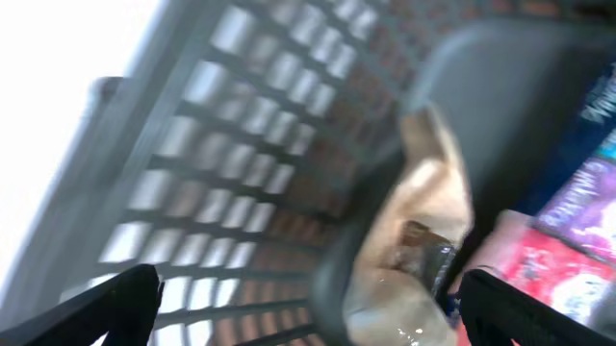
How far away along the pointing direction is the tan packet from the gripper fingertips?
Options: 1.0 in | 1.7 in | 2.9 in
Answer:
2.9 in
The gripper must shift which way to line up with the tan packet, left or right?
Options: right | left
Answer:
right
Up or down, and how much, to bring the fingers in line with the tan packet in the wrist camera picture?
Options: down 4.0 in | up 4.0 in
Answer:
down 4.0 in
